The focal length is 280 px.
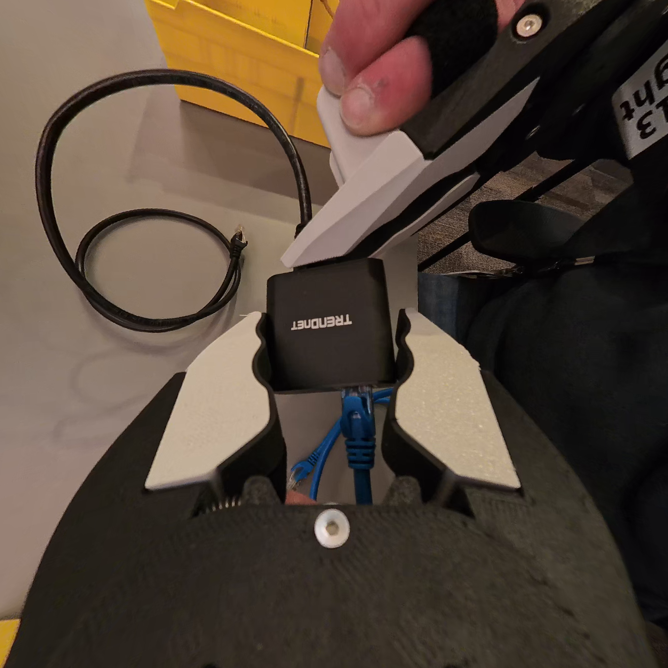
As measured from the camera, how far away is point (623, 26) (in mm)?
80

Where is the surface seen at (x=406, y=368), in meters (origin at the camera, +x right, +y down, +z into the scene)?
(0.025, 0.012, 0.097)

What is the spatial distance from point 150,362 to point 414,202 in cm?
25.7

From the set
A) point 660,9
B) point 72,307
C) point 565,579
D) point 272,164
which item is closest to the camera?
point 565,579

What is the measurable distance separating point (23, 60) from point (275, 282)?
0.422 metres

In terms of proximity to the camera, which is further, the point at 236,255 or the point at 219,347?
the point at 236,255

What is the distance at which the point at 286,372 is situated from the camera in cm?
11.1

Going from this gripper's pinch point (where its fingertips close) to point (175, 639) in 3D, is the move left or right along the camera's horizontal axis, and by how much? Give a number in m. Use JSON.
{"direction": "left", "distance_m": 0.022}

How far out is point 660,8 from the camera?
0.085 m

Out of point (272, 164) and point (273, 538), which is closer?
point (273, 538)

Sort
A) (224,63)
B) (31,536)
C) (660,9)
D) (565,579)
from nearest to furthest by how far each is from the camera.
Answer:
1. (565,579)
2. (660,9)
3. (31,536)
4. (224,63)

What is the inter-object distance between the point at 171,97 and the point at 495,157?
15.02 inches

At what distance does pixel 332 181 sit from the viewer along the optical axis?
363mm

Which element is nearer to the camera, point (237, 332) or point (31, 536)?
point (237, 332)

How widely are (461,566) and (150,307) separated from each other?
30.3cm

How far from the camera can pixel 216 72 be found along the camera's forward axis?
289 mm

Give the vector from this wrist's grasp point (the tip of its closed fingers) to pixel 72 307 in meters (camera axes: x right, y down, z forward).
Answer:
(-0.233, -0.014, 0.107)

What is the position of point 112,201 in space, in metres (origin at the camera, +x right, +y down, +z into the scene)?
(-0.221, -0.132, 0.280)

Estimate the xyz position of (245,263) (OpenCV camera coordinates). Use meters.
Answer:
(-0.097, -0.076, 0.304)

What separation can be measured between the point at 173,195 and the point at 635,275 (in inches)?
17.55

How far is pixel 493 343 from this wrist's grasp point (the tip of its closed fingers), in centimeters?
26.5

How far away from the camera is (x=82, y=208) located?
27.0cm

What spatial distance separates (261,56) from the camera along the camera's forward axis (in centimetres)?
27.0

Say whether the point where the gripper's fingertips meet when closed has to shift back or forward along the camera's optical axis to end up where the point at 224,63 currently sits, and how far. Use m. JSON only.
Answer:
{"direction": "forward", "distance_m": 0.138}

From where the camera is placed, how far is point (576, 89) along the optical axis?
102 millimetres

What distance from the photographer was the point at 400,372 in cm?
10.4

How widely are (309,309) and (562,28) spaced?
10.5 cm
